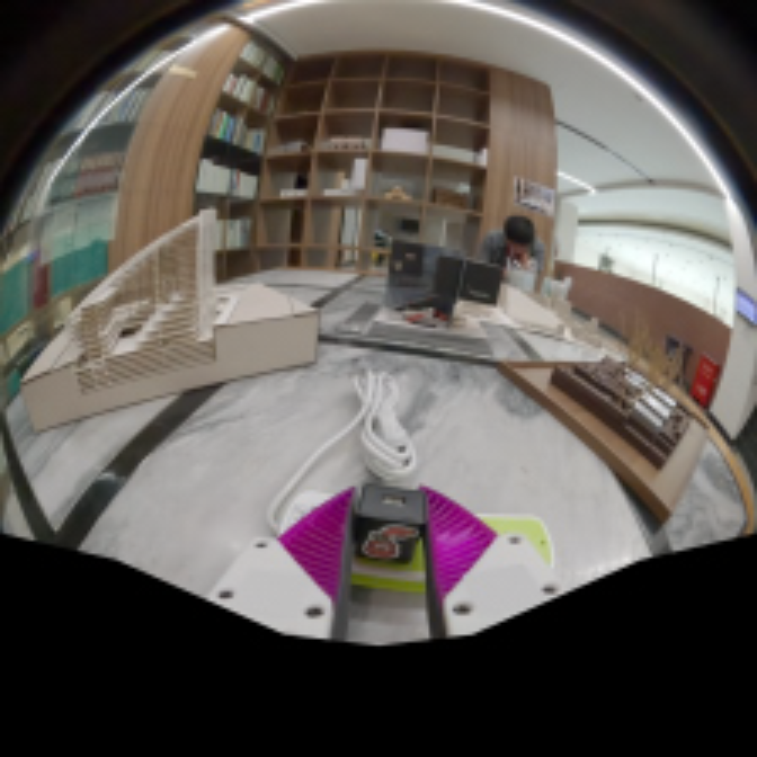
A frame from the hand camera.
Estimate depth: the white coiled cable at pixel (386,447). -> 256 mm
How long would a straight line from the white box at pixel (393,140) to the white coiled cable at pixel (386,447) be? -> 3083 mm
